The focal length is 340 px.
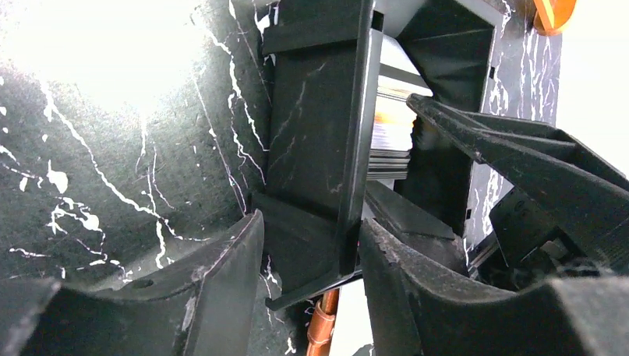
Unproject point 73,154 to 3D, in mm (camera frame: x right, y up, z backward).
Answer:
(-100, 10, -138)

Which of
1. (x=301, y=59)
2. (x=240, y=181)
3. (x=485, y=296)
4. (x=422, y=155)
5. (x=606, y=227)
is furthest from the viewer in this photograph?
(x=422, y=155)

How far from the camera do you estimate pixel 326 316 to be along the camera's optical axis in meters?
0.223

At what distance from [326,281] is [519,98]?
43.2cm

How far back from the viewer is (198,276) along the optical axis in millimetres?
79

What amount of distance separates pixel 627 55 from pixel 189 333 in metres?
0.697

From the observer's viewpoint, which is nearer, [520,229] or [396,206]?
[520,229]

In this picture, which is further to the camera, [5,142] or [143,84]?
[143,84]

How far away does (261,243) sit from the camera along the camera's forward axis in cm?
14.8

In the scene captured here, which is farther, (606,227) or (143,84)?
(143,84)

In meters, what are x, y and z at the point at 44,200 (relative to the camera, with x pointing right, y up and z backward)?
(-0.109, -0.009, -0.134)

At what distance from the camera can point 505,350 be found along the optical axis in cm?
4.2

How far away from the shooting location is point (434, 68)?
22.1cm

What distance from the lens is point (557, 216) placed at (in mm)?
120

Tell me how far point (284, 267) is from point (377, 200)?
64 mm

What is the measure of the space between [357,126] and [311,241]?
0.190ft

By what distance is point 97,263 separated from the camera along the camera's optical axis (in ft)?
0.494

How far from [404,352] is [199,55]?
0.155 m

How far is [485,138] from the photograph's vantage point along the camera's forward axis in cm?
14.7

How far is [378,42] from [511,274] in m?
0.125

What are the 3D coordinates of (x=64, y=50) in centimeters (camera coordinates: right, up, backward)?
(-9.8, 5.0, -13.1)

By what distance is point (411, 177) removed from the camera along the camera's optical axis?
0.776ft

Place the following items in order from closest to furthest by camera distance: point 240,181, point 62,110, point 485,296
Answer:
point 485,296 < point 62,110 < point 240,181
